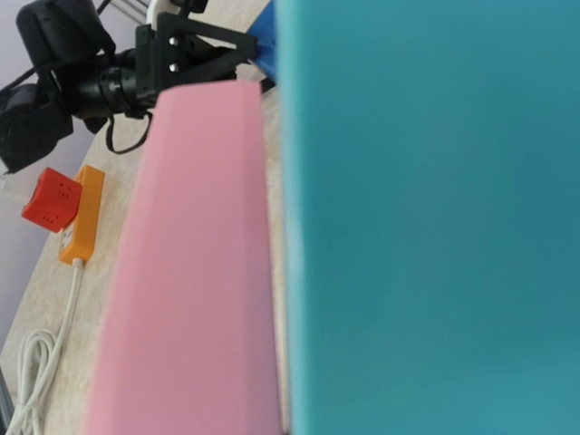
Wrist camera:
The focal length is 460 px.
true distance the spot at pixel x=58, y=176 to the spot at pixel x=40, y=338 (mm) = 222
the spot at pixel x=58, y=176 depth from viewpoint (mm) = 603
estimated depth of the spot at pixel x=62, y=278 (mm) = 641
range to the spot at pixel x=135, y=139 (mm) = 646
